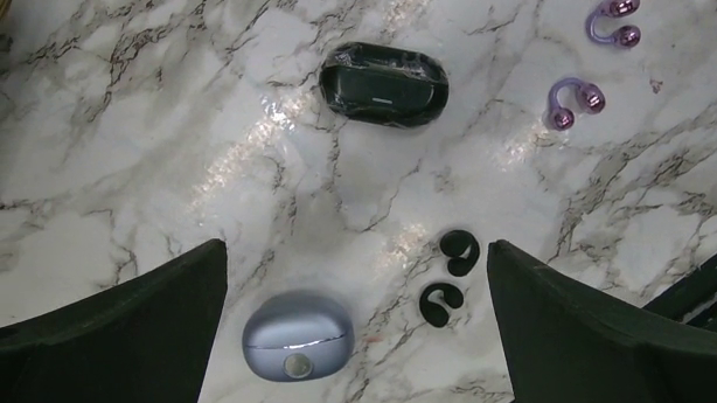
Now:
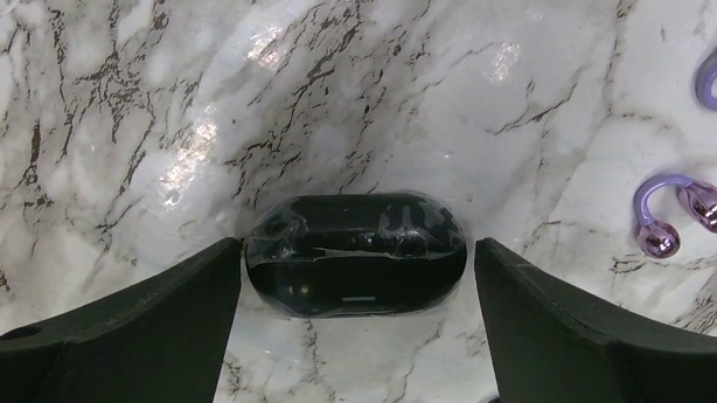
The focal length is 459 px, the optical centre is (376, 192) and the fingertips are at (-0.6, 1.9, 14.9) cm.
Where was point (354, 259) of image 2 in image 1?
[384, 73]
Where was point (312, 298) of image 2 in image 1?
[355, 95]
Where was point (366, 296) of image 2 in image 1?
[386, 99]
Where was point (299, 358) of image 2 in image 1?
[324, 168]
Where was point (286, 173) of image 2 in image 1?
[344, 35]
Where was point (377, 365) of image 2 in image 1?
[374, 185]
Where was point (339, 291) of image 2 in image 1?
[371, 93]
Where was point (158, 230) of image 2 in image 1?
[260, 58]
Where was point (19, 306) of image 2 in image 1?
[163, 93]
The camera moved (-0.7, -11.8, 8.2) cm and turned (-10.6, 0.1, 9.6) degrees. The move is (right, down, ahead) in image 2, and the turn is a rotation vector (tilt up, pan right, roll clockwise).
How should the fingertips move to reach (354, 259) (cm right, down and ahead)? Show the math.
Same point in image 1: (384, 73)
Lens distortion: small
Without the rotation = (384, 73) rotated by (10.6, -0.1, -9.6) degrees = (355, -23)
Parallax in y = -23 - 259 = -282 px
Pixels from centre = -23 - 192 = -215 px
Depth = (focal length · move down - pixels from centre · move ahead) / parallax = (459 · (-11.8) - (-215) · 8.2) / (-282) = (-5416.2 - (-1763)) / (-282) = -3653.2 / (-282) = 13.0 cm
Right of the camera = (x - centre x) · depth / focal length = (354 - 376) · 13.0 / 459 = -0.6 cm
Down from the camera = (y - centre y) · depth / focal length = (259 - 192) · 13.0 / 459 = 1.9 cm
Offset = (right, down, depth) - fingertips = (-0.6, 1.9, 13.0) - (-0.6, 1.9, 14.9) = (0.0, 0.0, -1.9) cm
Is that point where the fingertips would close? maybe
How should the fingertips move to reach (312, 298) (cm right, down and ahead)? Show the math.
Same point in image 1: (355, 95)
Lens distortion: small
Without the rotation = (355, 95) rotated by (10.6, -0.1, -9.6) degrees = (329, 7)
Parallax in y = 7 - 298 = -291 px
Pixels from centre = 7 - 192 = -185 px
Depth = (focal length · move down - pixels from centre · move ahead) / parallax = (459 · (-11.8) - (-185) · 8.2) / (-291) = (-5416.2 - (-1517)) / (-291) = -3899.2 / (-291) = 13.4 cm
Right of the camera = (x - centre x) · depth / focal length = (312 - 376) · 13.4 / 459 = -1.9 cm
Down from the camera = (y - centre y) · depth / focal length = (298 - 192) · 13.4 / 459 = 3.1 cm
Offset = (right, down, depth) - fingertips = (-1.9, 3.1, 13.4) - (-0.6, 1.9, 14.9) = (-1.3, 1.2, -1.5) cm
Is that point where the fingertips would close? yes
